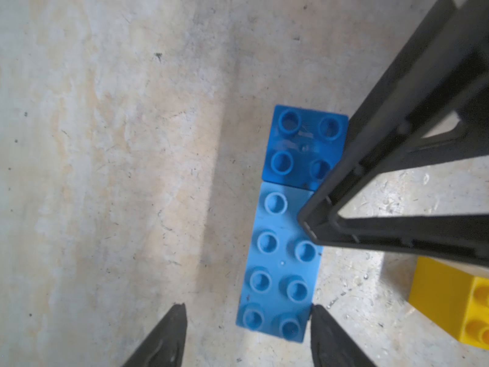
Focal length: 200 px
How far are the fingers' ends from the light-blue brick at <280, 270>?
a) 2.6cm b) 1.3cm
a)
